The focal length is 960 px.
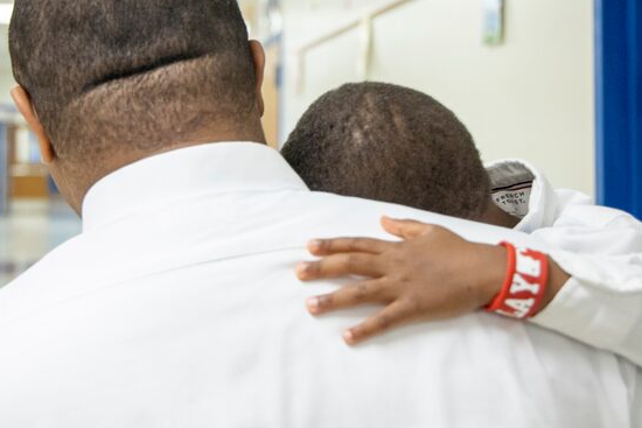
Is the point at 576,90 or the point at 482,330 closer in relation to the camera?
the point at 482,330

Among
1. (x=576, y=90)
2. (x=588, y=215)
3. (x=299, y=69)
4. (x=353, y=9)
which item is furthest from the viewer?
(x=299, y=69)

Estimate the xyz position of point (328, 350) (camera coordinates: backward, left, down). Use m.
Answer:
(-0.84, -0.01, 0.12)

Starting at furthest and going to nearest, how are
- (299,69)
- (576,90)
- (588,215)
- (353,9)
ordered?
(299,69) → (353,9) → (576,90) → (588,215)

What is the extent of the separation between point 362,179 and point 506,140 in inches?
77.9

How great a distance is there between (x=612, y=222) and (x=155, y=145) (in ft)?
1.78

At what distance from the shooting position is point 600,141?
90.7 inches

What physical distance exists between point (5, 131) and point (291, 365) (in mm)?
23057

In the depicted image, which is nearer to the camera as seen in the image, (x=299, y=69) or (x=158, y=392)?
(x=158, y=392)

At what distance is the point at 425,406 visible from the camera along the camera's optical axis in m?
0.84

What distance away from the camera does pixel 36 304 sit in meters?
0.86

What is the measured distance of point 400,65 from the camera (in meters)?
3.90

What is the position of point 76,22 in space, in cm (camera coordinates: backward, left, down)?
(-91, 23, -18)

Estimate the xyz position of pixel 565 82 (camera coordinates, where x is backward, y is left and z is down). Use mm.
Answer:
(-2547, -633, -342)

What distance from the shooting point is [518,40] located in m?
2.82

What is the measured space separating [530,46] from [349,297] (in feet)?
6.74

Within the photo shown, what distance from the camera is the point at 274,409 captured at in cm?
83

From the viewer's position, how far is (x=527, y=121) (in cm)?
279

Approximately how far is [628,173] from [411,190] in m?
1.39

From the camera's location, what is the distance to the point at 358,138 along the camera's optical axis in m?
1.04

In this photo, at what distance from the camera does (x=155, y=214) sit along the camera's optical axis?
2.94ft

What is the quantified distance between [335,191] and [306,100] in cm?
459
